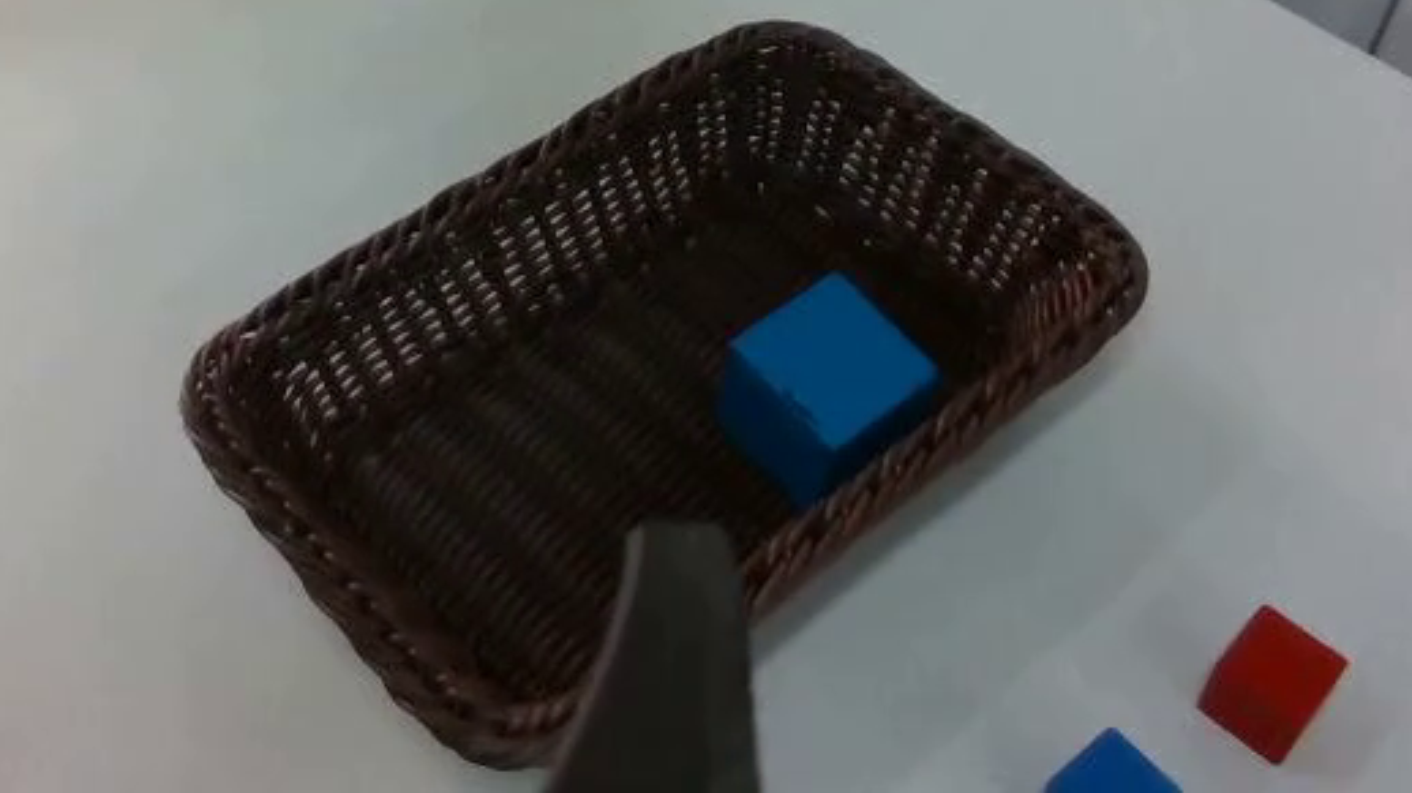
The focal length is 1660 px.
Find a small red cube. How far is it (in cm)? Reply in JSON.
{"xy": [1274, 677], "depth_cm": 50.4}
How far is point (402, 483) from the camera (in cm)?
57.9
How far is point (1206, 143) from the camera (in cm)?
71.0
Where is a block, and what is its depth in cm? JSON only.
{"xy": [827, 382], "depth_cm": 53.7}
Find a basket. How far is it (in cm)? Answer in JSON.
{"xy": [451, 418], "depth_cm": 59.8}
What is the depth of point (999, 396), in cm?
52.8
